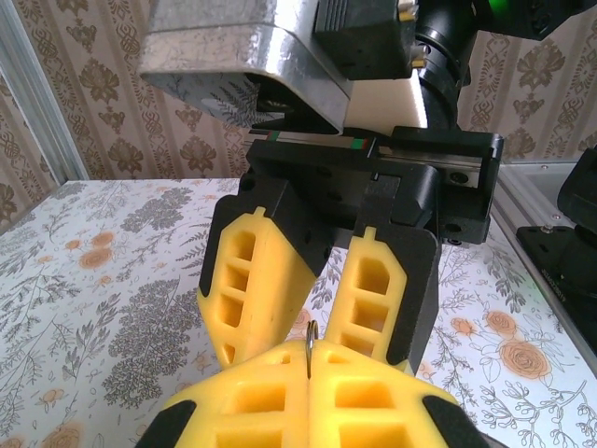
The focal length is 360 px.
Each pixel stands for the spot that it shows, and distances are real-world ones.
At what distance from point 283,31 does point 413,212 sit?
0.207 feet

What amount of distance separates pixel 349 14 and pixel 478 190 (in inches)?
3.06

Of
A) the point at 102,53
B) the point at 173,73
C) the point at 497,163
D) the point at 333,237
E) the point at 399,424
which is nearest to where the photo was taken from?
the point at 399,424

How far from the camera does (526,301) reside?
0.378 meters

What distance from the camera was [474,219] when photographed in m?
0.124

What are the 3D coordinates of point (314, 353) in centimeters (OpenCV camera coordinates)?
(0.3, 2.9, 8.1)

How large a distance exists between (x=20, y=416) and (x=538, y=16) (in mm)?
447

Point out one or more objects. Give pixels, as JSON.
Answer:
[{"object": "keyring", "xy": [310, 342]}]

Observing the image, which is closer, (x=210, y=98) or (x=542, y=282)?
(x=210, y=98)

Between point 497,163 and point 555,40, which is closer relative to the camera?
point 497,163

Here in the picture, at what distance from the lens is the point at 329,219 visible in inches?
6.39

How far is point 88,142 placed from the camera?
2.221 feet

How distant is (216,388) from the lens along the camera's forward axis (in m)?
0.068

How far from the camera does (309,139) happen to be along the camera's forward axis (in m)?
0.138

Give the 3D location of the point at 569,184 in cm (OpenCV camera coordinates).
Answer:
(25.0, -3.8, 33.6)

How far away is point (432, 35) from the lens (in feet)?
0.512

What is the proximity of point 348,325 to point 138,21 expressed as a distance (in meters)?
0.619

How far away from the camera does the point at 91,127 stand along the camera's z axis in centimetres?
65.9
